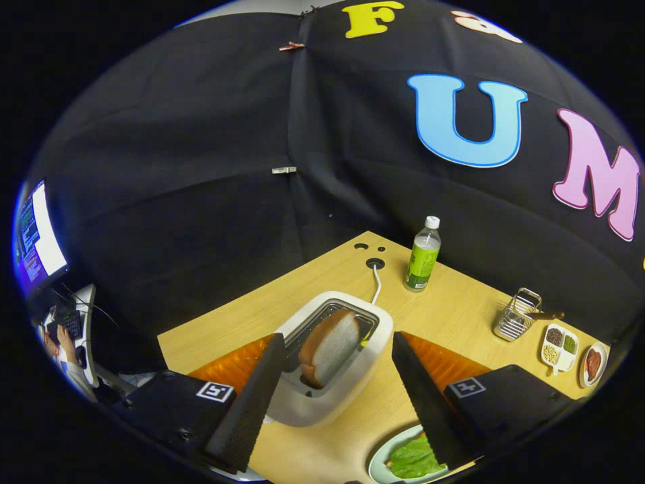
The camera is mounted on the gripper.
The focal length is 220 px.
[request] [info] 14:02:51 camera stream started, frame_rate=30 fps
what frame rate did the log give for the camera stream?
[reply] 30 fps
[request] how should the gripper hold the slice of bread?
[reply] gently, so it doesn't get squashed
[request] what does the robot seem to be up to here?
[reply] making toast or a sandwich
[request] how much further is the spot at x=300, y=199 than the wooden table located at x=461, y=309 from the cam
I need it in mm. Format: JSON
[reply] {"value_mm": 531}
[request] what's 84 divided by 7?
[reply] 12
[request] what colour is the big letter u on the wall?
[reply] the letter u is blue.
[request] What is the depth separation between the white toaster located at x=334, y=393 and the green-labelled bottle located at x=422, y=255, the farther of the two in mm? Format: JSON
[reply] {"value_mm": 303}
